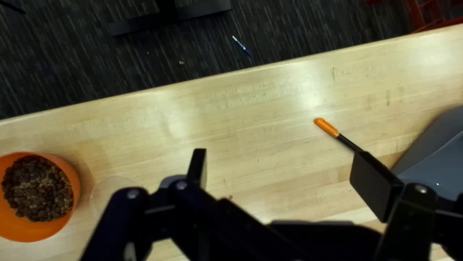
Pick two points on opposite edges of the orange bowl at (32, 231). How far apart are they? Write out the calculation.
True span ≈ 11.7 cm
Edge pixels: (40, 154), (40, 240)
Apparent span = 240 - 154 = 86 px
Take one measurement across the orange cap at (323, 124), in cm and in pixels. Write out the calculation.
True span ≈ 4.5 cm
Edge pixels: (315, 118), (338, 136)
Apparent span = sqrt((338 - 315)^2 + (136 - 118)^2) = 29 px
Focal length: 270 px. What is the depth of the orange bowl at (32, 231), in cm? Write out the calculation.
Depth = focal length * true span / apparent span = 270 * 11.7 / 86 = 36.7 cm
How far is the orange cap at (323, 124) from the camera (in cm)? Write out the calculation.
Depth = focal length * true span / apparent span = 270 * 4.5 / 29 = 41.9 cm
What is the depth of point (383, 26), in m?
1.41
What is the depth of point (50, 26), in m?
1.25
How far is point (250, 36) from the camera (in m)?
1.35
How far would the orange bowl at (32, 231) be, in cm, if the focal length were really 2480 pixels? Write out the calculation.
Depth = focal length * true span / apparent span = 2480 * 11.7 / 86 = 337.4 cm
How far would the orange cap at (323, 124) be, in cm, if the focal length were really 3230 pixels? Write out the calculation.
Depth = focal length * true span / apparent span = 3230 * 4.5 / 29 = 501.2 cm
